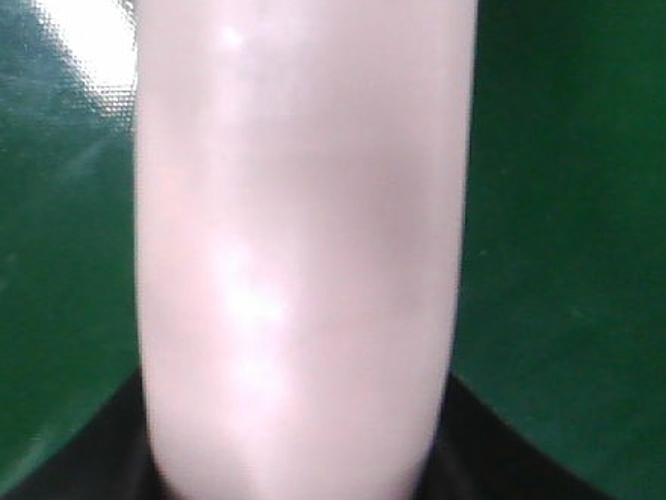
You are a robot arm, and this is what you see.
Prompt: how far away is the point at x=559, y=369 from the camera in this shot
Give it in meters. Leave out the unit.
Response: 0.187

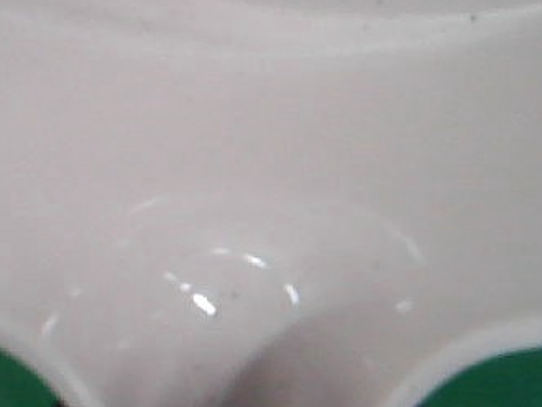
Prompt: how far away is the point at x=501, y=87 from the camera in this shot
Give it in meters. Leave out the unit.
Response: 0.124

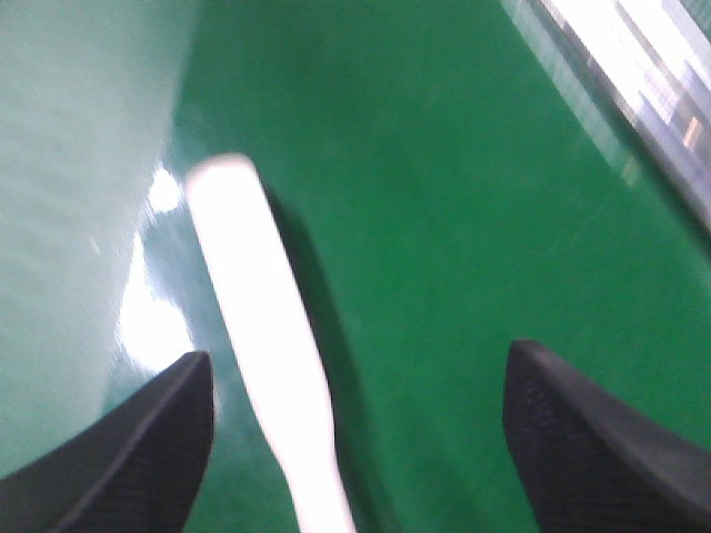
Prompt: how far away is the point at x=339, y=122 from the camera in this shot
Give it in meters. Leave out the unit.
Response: 0.355

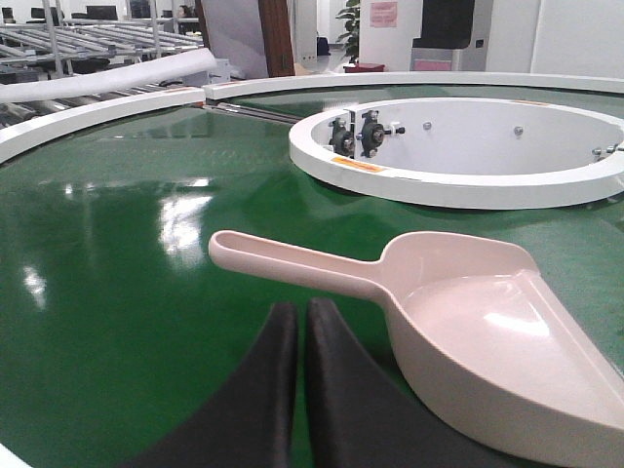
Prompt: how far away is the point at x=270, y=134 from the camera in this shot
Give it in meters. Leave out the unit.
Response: 1.003

